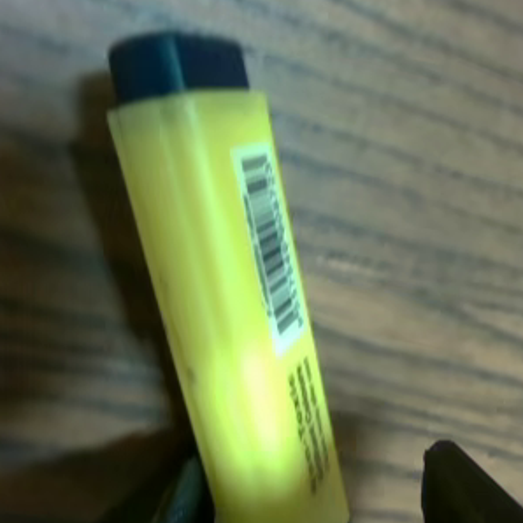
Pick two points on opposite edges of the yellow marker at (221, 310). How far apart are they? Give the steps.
Real span ~ 2.1 cm
Edge pixels: (163, 322), (303, 294)
Span in the image = sqrt((303 - 163)**2 + (322 - 294)**2) = 143 px
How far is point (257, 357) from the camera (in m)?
0.074
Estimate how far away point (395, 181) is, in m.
0.108
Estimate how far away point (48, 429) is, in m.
0.087
